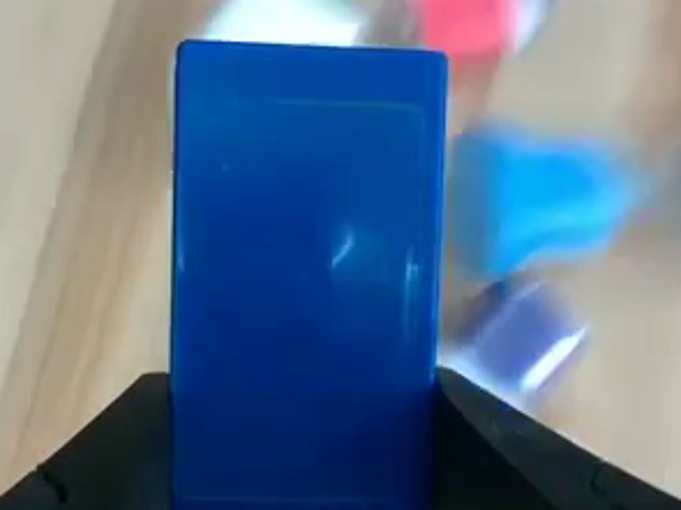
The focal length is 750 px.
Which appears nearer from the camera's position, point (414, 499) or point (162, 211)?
point (414, 499)

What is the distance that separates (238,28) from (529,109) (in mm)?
98

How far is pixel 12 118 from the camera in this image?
225 millimetres

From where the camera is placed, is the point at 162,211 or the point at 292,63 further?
the point at 162,211

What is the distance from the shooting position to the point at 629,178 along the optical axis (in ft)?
0.828

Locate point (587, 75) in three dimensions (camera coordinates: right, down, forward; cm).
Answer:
(7.9, -5.8, 25.9)

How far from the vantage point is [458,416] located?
0.091m

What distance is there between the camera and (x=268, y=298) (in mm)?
100

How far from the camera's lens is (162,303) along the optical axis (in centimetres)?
21.9

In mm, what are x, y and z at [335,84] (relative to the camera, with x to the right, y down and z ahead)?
(-1, -23, 102)

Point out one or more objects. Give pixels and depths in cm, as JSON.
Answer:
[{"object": "flat blue rectangular plastic block", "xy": [308, 280], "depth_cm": 10.1}]

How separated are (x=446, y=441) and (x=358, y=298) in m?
0.021

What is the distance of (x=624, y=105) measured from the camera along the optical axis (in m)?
0.258

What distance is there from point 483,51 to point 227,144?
0.154 metres

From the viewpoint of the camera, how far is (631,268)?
0.245 m

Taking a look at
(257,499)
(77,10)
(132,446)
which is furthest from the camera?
(77,10)

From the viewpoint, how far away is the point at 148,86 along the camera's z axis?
234 millimetres
